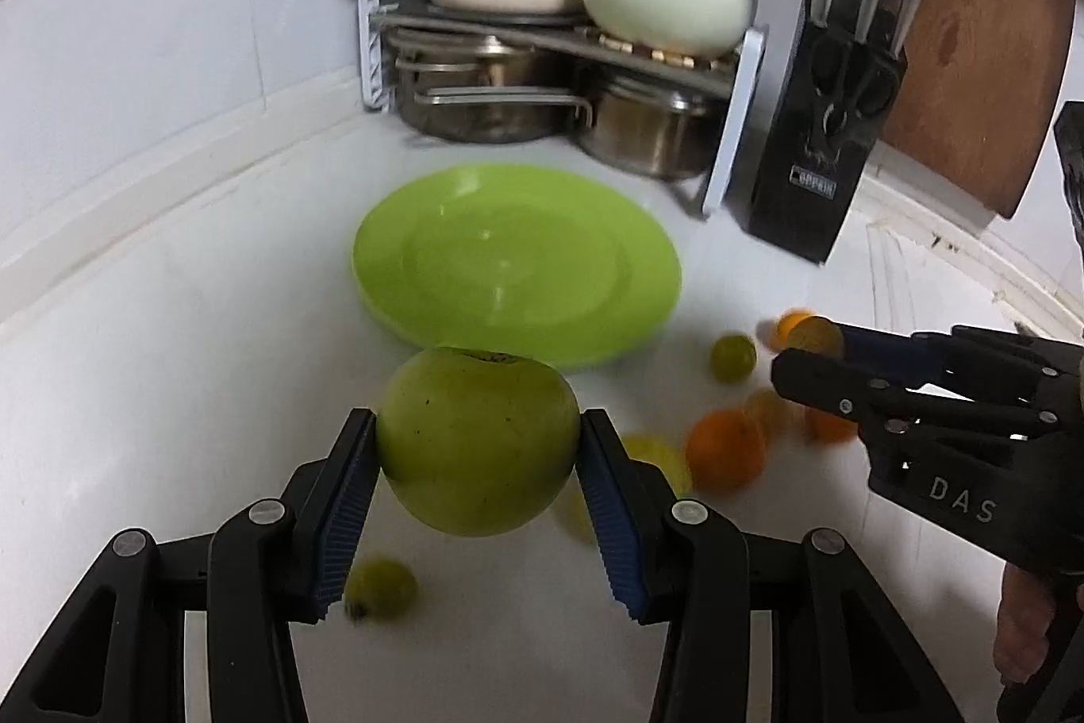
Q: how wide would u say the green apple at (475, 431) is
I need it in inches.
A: 1.7 inches.
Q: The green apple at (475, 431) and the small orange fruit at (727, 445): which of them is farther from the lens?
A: The small orange fruit.
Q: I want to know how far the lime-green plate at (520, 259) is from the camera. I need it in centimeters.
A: 33.6 centimeters.
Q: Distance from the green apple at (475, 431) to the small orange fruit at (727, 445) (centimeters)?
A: 15.7 centimeters.
